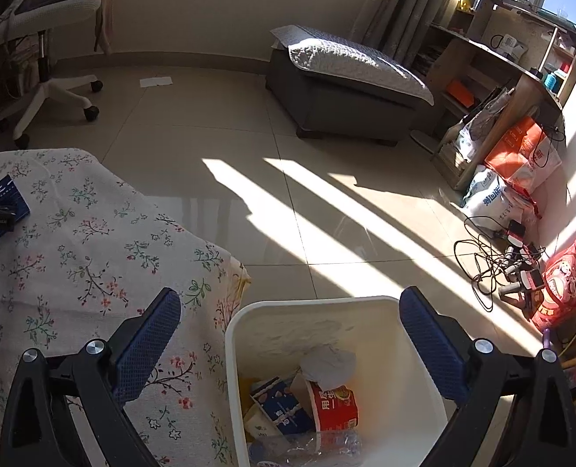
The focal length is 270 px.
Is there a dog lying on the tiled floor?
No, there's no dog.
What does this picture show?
Two dark gripper fingers reach over a white container holding packets and crumpled paper, beside a floral cloth, with a tiled floor, a dark ottoman and a shelf of bags and cables behind.
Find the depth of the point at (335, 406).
33.7cm
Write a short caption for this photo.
A robot gripper hovers over a white bin of wrappers in a sunlit room.
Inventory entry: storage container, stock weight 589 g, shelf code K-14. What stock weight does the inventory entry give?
589 g
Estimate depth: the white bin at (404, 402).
26.3cm
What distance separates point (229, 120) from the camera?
96.6cm
